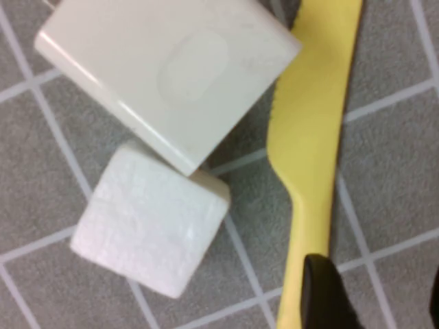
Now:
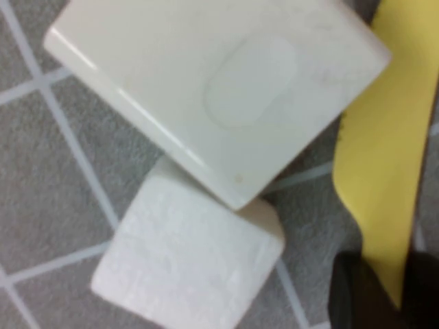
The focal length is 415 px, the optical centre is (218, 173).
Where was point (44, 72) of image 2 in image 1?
[35, 74]
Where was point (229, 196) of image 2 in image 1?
[181, 162]
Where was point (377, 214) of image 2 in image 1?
[311, 187]
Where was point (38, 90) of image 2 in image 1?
[29, 90]
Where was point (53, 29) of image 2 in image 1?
[42, 33]
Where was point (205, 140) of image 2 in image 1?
[160, 117]
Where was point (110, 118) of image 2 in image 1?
[89, 112]
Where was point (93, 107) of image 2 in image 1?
[75, 102]
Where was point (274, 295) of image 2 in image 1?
[232, 266]
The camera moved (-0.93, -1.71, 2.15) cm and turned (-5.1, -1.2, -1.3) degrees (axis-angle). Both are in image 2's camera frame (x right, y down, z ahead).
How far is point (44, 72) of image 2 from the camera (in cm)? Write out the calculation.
Same point in image 1: (35, 74)
Lens distortion: small
Corrected for the turn = (35, 74) rotated by (5.1, 1.2, 1.3) degrees = (43, 31)
Shift in y = 31 - 72 = -41 px
Pixels from centre = 31 - 173 = -142 px
Depth = (focal length * move down - pixels from centre * move ahead) / shift = (415 * (-1.71) - (-142) * 2.15) / (-41) = (-709.65 - (-305.3)) / (-41) = -404.35 / (-41) = 9.9 cm
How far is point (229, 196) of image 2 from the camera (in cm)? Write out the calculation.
Same point in image 1: (181, 162)
Lens distortion: small
Corrected for the turn = (181, 162) rotated by (5.1, 1.2, 1.3) degrees = (190, 124)
Shift in y = 124 - 196 = -72 px
Pixels from centre = 124 - 173 = -49 px
Depth = (focal length * move down - pixels from centre * move ahead) / shift = (415 * (-1.71) - (-49) * 2.15) / (-72) = (-709.65 - (-105.35)) / (-72) = -604.3 / (-72) = 8.4 cm
